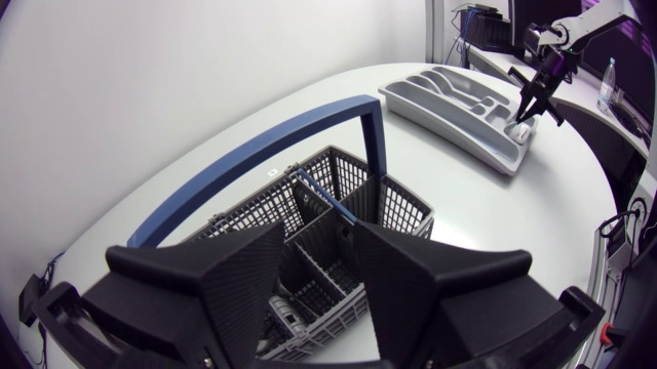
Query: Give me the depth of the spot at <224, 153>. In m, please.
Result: 0.516m
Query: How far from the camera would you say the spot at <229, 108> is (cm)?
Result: 60.5cm
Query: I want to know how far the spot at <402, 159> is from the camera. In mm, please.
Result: 413mm
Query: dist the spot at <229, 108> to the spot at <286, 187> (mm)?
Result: 444mm
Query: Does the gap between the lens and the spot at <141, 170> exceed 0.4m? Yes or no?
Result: Yes
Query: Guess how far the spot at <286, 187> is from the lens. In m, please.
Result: 0.264m
